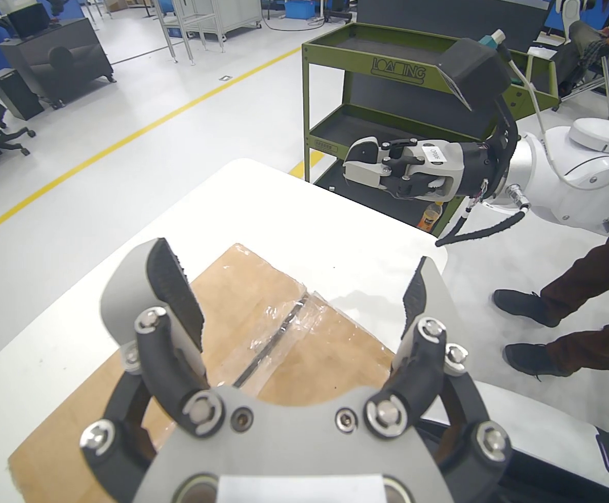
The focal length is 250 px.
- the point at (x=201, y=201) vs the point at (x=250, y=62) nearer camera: The point at (x=201, y=201).
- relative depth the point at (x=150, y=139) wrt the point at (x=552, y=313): 95.2 cm.
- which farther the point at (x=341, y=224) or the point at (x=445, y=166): The point at (x=341, y=224).
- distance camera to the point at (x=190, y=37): 341.5 cm.
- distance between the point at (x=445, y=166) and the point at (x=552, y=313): 114.9 cm.
